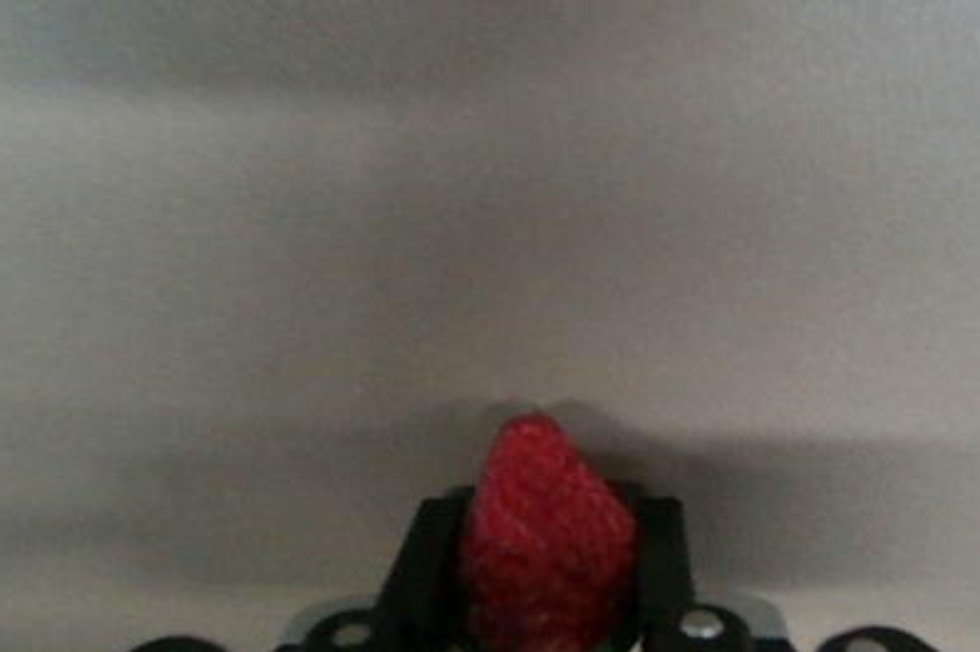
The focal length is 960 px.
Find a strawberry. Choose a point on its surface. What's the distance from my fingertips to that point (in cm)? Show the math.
Where the fingertips would meet: pixel (550, 551), depth ≈ 16.4 cm
Strawberry: pixel (552, 539), depth ≈ 13.7 cm
Ahead = object depth - fingertip depth = 13.7 - 16.4 = -2.7 cm
Right of the fingertips ≈ 0.2 cm
Down from the fingertips ≈ -1.2 cm
Total distance = √(ahead² + right² + down²) = √((-2.7)² + 0.2² + (-1.2)²) = 3.0 cm
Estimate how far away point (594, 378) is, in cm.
15.2
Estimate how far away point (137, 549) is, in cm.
16.3
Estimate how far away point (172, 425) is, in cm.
15.5
